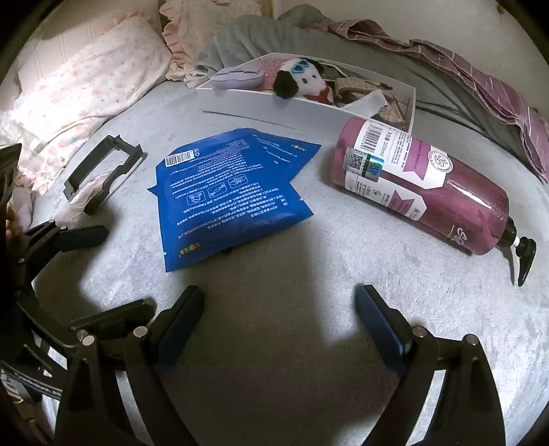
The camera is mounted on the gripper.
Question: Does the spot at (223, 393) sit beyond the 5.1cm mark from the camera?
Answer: Yep

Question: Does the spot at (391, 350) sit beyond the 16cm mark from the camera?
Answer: Nope

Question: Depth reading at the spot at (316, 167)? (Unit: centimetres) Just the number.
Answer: 16.6

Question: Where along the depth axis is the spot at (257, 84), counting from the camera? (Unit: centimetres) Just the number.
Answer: 19.9

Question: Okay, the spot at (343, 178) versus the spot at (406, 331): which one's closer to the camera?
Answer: spot at (406, 331)

